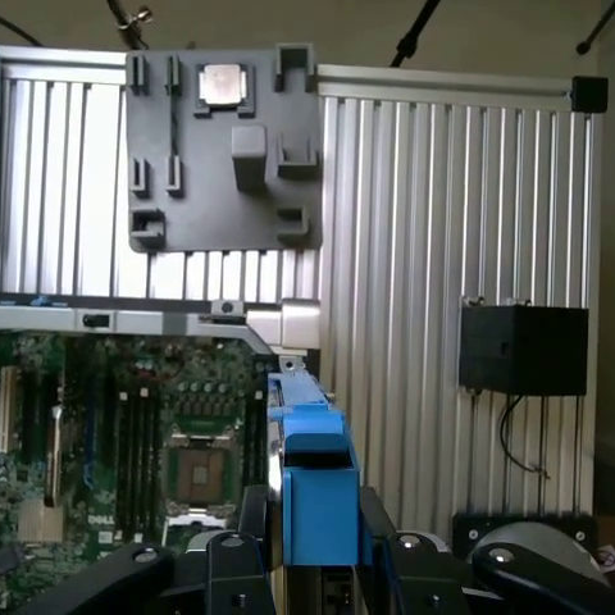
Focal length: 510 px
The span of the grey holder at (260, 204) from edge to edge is 20 cm.
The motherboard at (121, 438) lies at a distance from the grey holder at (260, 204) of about 29 cm.
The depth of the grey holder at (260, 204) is 54 cm.
